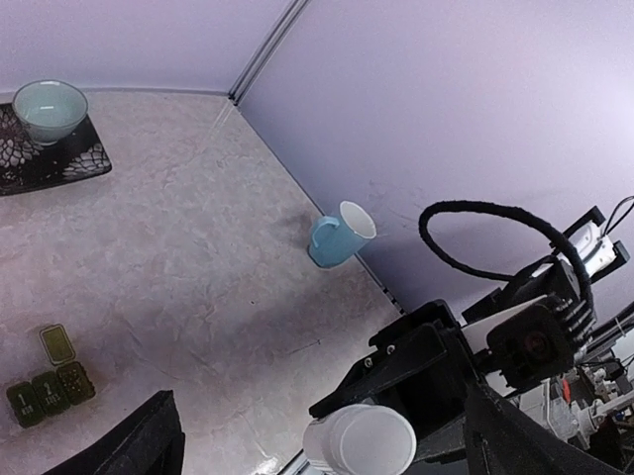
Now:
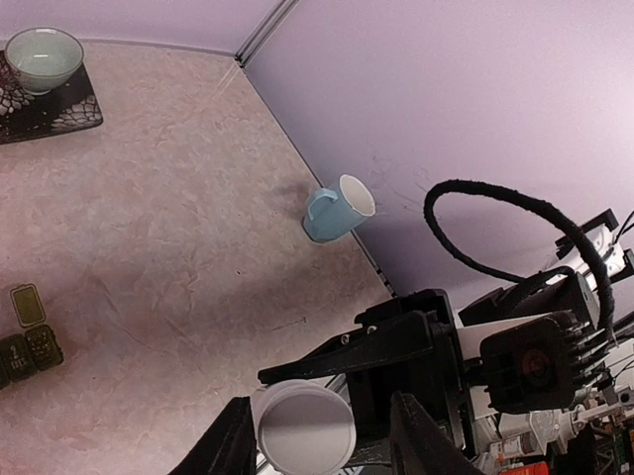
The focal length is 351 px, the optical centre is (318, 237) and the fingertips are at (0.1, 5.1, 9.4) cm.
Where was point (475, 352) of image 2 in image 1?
[482, 345]
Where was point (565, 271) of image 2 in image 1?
[549, 260]
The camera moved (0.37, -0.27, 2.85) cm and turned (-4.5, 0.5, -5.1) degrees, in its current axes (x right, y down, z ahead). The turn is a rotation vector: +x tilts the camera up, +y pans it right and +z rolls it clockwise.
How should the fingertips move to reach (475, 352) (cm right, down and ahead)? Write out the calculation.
Same point in image 1: (482, 345)
Lens distortion: noticeable, but triangulation still works here
With the camera's turn undone = (482, 345) rotated by (4.5, -0.5, 5.1) degrees = (466, 329)
Parallax in y = 329 − 352 = -23 px
Pixels from centre = 329 − 237 = 92 px
Depth = (focal length × move down − pixels from centre × move ahead) / parallax = (351 × (-0.27) − 92 × 2.85) / (-23) = (-94.77 − 262.2) / (-23) = -356.97 / (-23) = 15.5 cm
Right of the camera ≈ 7.7 cm
Down from the camera ≈ 5.7 cm
From the fingertips = (right, down, depth) − fingertips = (7.7, 5.7, 15.5) − (0.1, 5.1, 9.4) = (7.6, 0.6, 6.1) cm
Would the fingertips close on that exact spot? no
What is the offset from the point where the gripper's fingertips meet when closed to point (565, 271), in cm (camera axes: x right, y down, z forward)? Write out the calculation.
Same point in image 1: (549, 260)
Lens distortion: too large to triangulate
Estimated depth ≈ 18.1 cm
Right of the camera ≈ 15.5 cm
Down from the camera ≈ 2.1 cm
From the fingertips = (right, down, depth) − fingertips = (15.5, 2.1, 18.1) − (0.1, 5.1, 9.4) = (15.4, -3.0, 8.7) cm
Would the fingertips close on that exact spot? no
